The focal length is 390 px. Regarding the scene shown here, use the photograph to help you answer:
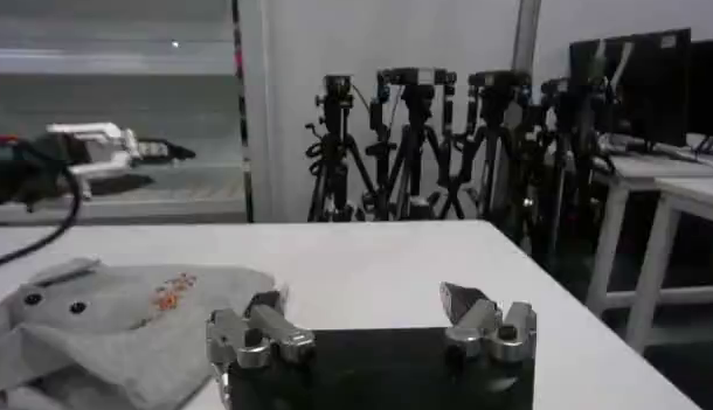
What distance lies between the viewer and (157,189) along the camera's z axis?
46.11 inches

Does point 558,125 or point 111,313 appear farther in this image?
point 558,125

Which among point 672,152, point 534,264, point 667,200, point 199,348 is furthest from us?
point 672,152

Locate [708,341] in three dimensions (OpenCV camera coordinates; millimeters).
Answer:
(1194, 463, 1283)

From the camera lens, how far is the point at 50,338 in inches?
11.57

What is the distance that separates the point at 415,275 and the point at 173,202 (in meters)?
0.79

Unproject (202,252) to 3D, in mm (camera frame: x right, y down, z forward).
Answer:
(-235, 73, 590)

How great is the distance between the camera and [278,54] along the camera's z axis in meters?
1.51

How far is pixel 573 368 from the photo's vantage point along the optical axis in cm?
34.4

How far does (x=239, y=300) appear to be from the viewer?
0.44 meters

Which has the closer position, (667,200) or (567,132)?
(667,200)

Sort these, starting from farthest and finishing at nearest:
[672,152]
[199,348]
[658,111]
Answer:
[672,152]
[658,111]
[199,348]

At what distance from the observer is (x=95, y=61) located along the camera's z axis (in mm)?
958

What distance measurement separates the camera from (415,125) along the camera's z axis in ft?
4.07

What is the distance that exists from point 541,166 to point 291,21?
1075mm

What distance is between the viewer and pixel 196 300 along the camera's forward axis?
435mm

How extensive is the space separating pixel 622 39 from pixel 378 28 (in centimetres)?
89.8

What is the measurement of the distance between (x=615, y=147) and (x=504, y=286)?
1483 millimetres

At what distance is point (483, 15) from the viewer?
63.83 inches

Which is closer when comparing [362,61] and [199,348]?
[199,348]

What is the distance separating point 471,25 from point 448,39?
11.4 centimetres

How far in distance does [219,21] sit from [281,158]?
1.750ft

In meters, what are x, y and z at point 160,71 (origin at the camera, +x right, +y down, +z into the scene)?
(-0.512, -0.348, 1.017)
